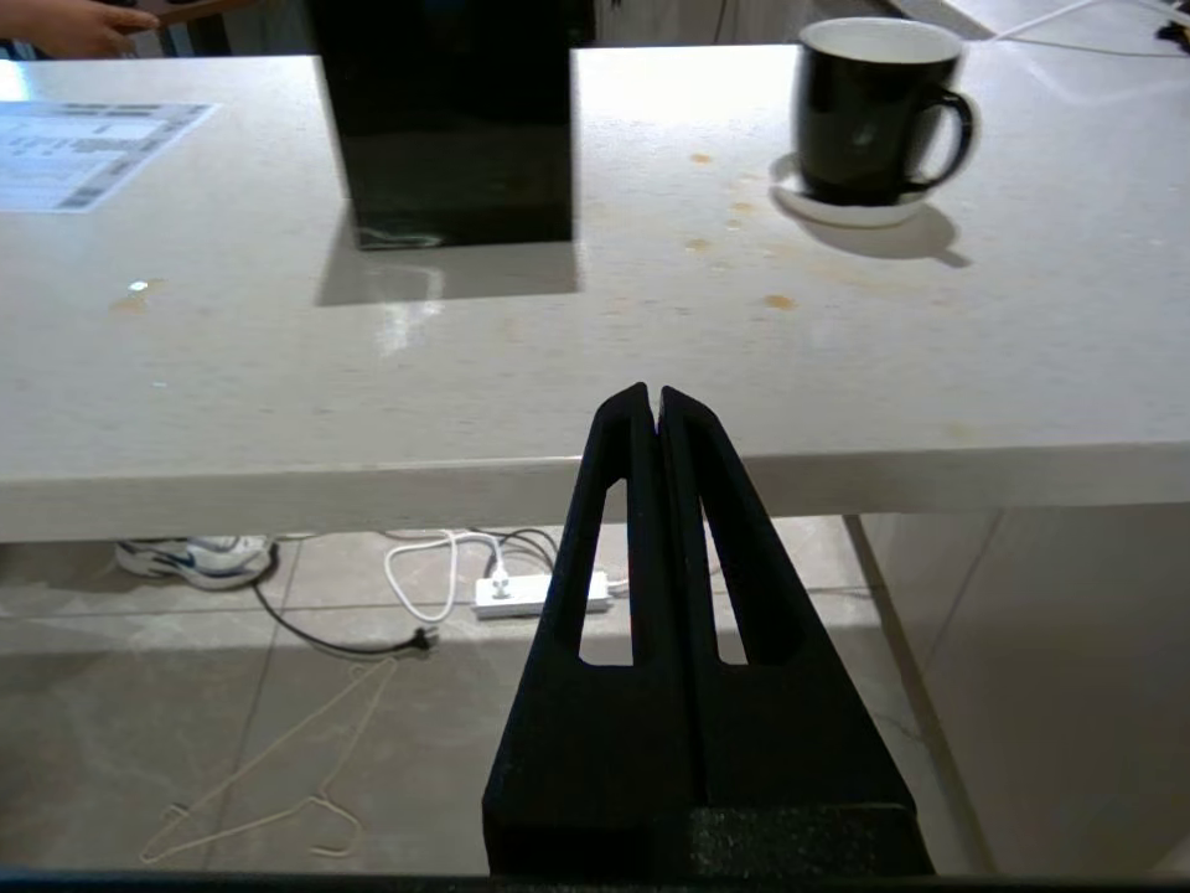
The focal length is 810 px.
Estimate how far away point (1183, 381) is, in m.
0.382
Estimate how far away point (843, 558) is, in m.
1.423
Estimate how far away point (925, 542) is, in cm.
110.4
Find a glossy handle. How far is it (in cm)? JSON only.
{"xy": [950, 101], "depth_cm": 44.3}
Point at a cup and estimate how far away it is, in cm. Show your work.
Position in the image: (878, 63)
Endpoints: (795, 111), (973, 111)
Apparent size = 973 - 795 = 178 px
True size ~ 10.1 cm
Distance from the camera = focal length * true size / apparent size = 810 * 10.1 / 178 = 46.0 cm
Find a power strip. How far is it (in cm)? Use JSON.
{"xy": [520, 603], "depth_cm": 134.8}
